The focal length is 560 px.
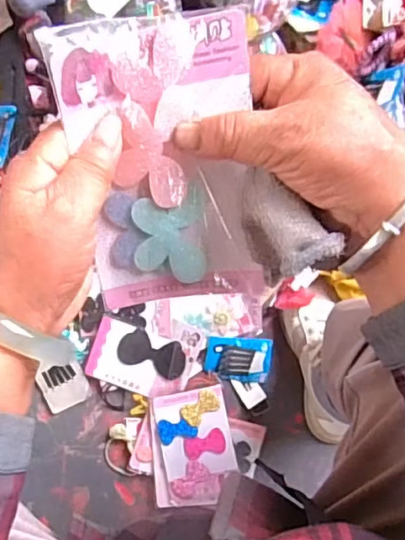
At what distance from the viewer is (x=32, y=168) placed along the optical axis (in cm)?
26.5

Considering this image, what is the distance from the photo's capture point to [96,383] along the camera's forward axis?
0.758 meters

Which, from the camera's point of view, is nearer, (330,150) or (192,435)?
(330,150)

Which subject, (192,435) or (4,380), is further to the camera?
(192,435)

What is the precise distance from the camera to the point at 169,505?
0.722m

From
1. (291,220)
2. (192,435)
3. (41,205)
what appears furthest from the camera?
(192,435)

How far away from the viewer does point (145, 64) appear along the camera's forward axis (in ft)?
0.913

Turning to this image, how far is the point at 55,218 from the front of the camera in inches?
9.89

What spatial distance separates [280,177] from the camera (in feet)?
0.941

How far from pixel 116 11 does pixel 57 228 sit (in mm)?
616

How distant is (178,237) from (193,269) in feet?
0.070

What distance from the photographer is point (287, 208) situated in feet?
0.938

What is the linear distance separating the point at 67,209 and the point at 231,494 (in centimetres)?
23.8

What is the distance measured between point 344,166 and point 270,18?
0.560m

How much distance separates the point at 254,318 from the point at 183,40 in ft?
1.701

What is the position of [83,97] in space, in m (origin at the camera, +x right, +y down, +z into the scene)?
(-0.057, -0.081, 0.276)

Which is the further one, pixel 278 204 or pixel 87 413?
pixel 87 413

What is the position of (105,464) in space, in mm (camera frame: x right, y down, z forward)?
(-135, 271, 752)

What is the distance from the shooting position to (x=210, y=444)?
741 millimetres

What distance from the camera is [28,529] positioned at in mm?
377

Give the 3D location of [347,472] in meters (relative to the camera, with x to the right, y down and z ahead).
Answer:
(0.101, 0.142, 0.393)

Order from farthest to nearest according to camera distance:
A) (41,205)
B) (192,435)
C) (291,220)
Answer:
1. (192,435)
2. (291,220)
3. (41,205)

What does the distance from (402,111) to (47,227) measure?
68.0 cm
